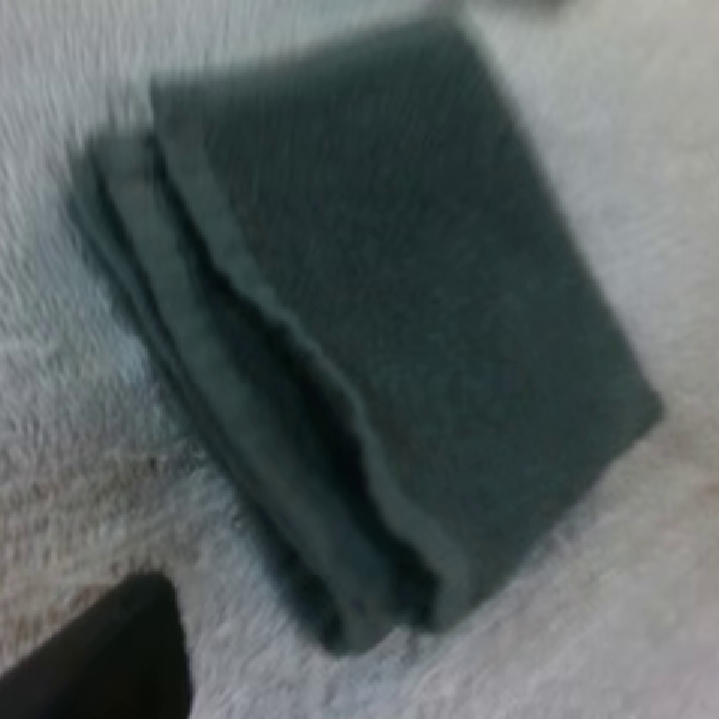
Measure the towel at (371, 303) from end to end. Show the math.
True size ~ 16.2 cm
Edge pixels: (242, 72), (517, 565)
Apparent size = sqrt((517 - 242)**2 + (565 - 72)**2) = 565 px
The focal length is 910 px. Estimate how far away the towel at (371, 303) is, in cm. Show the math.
Depth = focal length * true size / apparent size = 910 * 16.2 / 565 = 26.1 cm
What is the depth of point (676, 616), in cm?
32.6
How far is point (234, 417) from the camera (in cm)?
22.4
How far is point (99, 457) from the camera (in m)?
0.204
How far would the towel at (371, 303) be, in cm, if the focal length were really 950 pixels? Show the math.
Depth = focal length * true size / apparent size = 950 * 16.2 / 565 = 27.2 cm
